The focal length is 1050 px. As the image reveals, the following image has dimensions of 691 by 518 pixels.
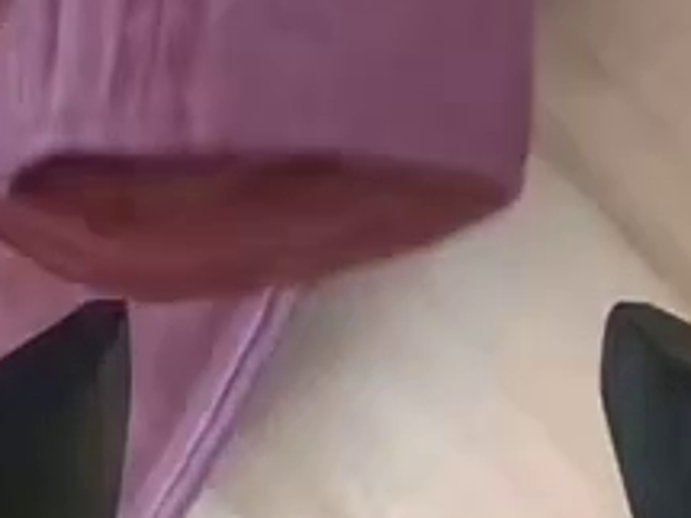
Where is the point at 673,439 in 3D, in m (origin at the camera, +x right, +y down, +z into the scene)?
(0.028, 0.015, 0.093)

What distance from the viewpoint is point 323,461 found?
0.695ft

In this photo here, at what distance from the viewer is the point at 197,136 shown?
0.112 meters

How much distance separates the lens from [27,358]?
0.275ft

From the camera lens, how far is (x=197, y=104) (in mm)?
111

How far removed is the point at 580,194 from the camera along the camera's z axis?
16.1 cm

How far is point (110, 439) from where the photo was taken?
0.282 feet

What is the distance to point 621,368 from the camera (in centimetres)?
10.4

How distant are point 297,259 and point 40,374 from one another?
0.169ft

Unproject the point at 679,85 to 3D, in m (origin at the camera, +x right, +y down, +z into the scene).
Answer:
(0.046, -0.024, 0.146)

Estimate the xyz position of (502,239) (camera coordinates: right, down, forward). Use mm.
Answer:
(25, -3, 170)

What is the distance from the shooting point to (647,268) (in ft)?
0.529

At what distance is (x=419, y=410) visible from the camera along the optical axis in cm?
19.5
